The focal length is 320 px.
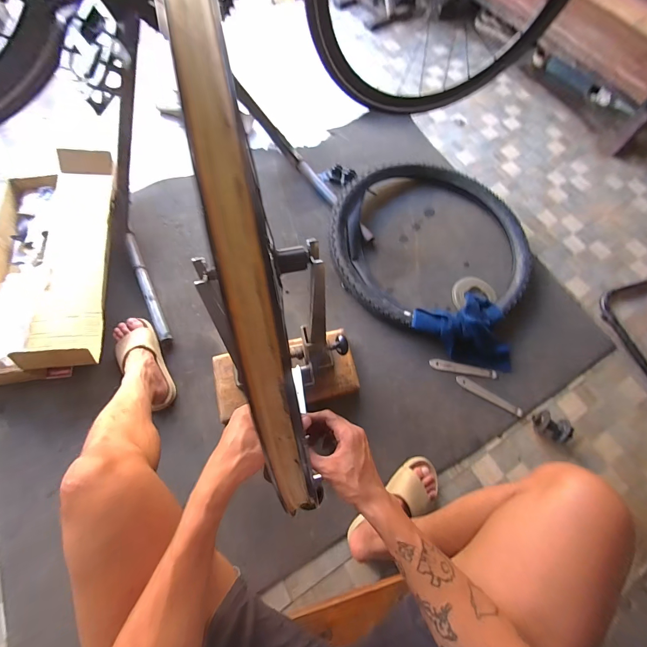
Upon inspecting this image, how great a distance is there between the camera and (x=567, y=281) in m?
1.122

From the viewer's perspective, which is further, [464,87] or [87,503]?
[464,87]

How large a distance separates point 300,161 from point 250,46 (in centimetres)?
99.6

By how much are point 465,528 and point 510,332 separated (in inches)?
24.83

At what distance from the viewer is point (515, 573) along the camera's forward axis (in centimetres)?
40.1

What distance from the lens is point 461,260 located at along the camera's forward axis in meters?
1.073

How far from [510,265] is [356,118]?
911mm

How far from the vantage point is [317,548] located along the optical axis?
76.3cm

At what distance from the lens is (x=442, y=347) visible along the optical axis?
0.950 m

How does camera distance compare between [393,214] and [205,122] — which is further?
[393,214]

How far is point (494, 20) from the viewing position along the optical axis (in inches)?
67.05

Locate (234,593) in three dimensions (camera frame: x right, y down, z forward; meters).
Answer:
(-0.122, 0.374, 0.439)

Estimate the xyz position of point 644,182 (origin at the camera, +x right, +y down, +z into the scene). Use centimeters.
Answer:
(135.0, -59.1, 131.8)

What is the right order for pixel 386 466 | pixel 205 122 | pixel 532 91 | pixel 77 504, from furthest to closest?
pixel 532 91, pixel 386 466, pixel 77 504, pixel 205 122

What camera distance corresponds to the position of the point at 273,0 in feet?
6.788

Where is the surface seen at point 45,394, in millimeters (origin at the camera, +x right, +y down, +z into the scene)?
(-758, 194, 884)

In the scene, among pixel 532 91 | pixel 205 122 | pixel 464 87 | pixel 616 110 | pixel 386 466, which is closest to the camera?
pixel 205 122

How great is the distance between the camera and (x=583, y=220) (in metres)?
1.226

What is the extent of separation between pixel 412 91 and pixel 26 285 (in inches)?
71.56

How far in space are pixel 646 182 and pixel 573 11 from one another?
0.805 meters

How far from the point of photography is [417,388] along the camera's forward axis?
921mm

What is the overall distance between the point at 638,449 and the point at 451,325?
61.2 cm

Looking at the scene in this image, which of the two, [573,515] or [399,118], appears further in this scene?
[399,118]
